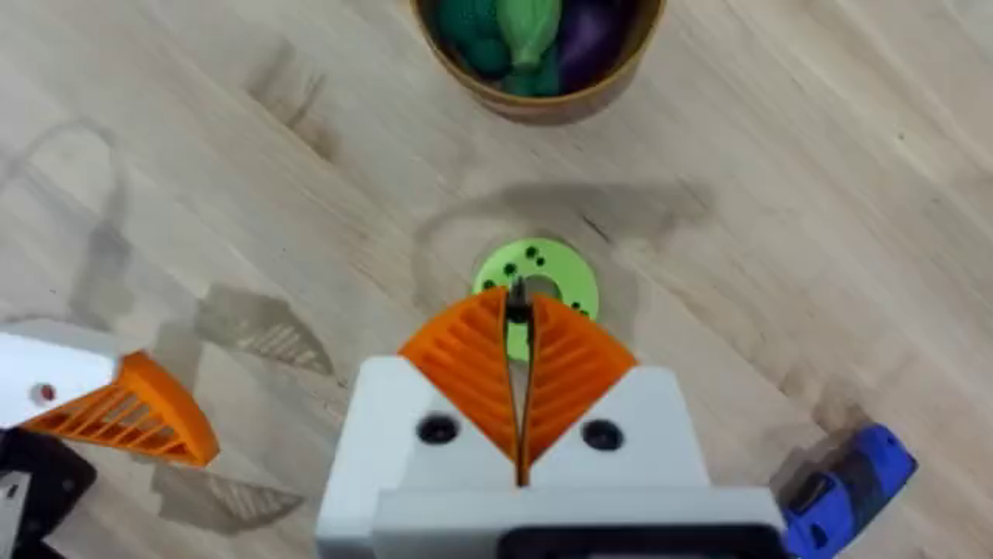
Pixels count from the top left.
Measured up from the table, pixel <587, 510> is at 337 mm.
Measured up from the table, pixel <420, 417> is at 312 mm.
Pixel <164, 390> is 169 mm above the table.
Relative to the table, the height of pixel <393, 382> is 302 mm.
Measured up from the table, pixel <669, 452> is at 321 mm.
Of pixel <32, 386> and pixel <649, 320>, pixel <32, 386> is higher.
